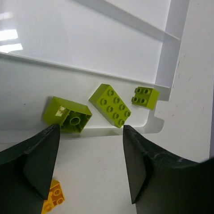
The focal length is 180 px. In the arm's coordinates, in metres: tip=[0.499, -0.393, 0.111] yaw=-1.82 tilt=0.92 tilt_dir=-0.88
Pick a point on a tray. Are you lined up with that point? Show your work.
Tray: at (92, 40)
Where the gripper would land if it went straight down: (61, 116)
Gap right in the picture ≈ 0.058 m
Gap up in the picture ≈ 0.090 m
Picture right, in the arm's axes = (cos(yaw), sin(yaw)) = (cos(-1.82), sin(-1.82)) = (-0.247, -0.969)
Picture up, in the arm's axes = (-sin(yaw), cos(yaw)) = (0.969, -0.247)
Move = gap right * picture right + gap up * picture up = 0.058 * (-0.247, -0.969) + 0.090 * (0.969, -0.247) = (0.073, -0.078) m
New position = tip + move = (0.499, -0.393) + (0.073, -0.078) = (0.572, -0.471) m
Length of the move = sqrt(0.073^2 + (-0.078)^2) = 0.107 m
Lined up (within 0.02 m)? 0.107 >= 0.02, so no
